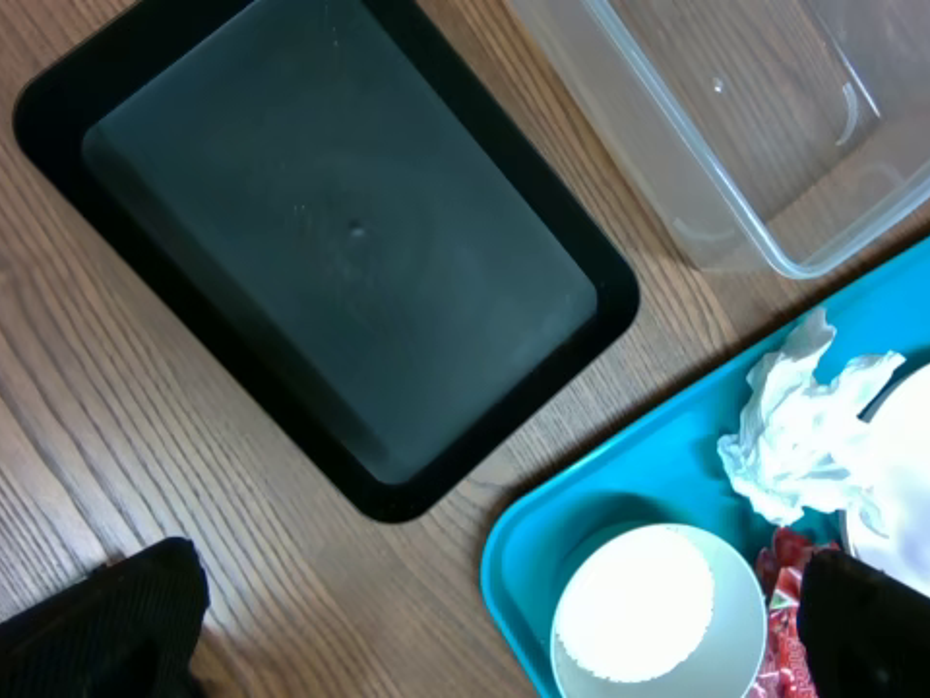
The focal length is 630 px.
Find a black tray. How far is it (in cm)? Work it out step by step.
Location: (400, 318)
Edge pixels: (192, 329), (473, 76)
Size in pixels = √((473 - 192)² + (329 - 76)²) = 378 px
True size ≈ 20.5 cm
Distance from the camera = focal length · true size / size in pixels = 630 · 20.5 / 378 = 34.2 cm
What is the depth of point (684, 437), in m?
0.378
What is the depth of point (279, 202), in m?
0.338
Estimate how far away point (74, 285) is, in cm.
32.2
